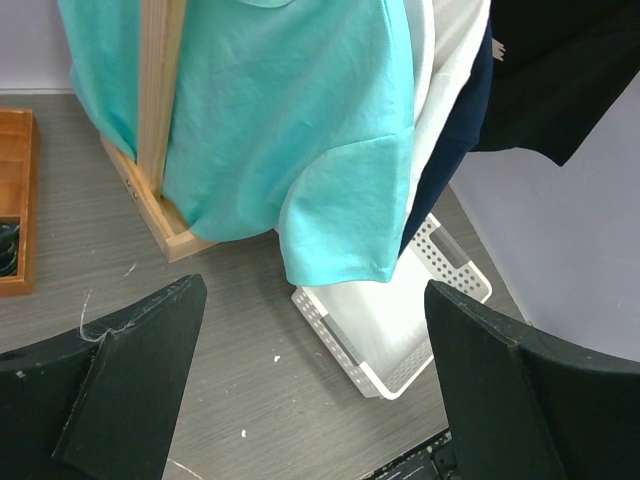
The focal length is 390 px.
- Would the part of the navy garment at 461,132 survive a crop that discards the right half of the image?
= no
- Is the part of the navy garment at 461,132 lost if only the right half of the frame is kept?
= no
